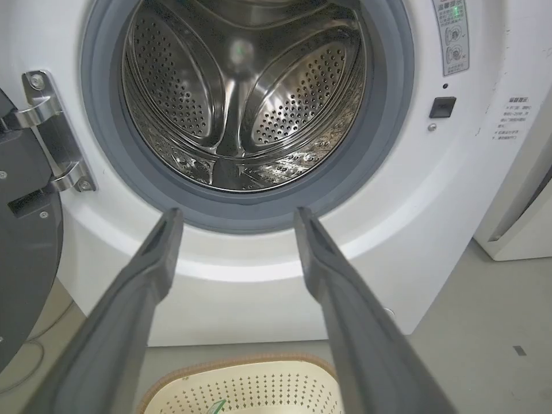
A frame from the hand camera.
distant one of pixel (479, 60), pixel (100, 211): Pixel (100, 211).
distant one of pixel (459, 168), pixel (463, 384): Pixel (463, 384).
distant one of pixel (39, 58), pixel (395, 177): Pixel (395, 177).
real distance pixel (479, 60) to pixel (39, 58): 42.7 centimeters.
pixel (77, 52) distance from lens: 23.9 centimeters.
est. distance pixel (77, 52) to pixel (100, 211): 19.5 centimeters.
